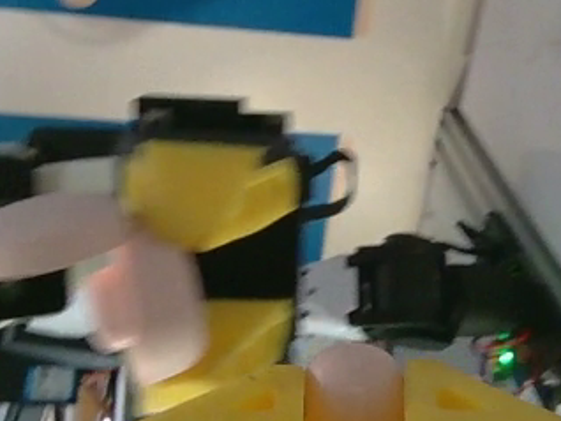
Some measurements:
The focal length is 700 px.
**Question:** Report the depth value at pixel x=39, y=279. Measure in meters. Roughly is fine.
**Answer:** Looks like 0.26 m.

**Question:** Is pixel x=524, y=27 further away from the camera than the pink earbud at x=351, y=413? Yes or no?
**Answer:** Yes

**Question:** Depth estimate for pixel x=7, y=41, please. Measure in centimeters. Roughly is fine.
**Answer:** Estimated at 77 cm.

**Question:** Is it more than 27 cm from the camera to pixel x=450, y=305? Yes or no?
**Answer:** Yes

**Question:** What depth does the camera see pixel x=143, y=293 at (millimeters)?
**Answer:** Estimated at 176 mm.

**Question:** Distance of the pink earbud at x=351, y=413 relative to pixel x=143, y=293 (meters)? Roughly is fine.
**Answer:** Roughly 0.10 m.

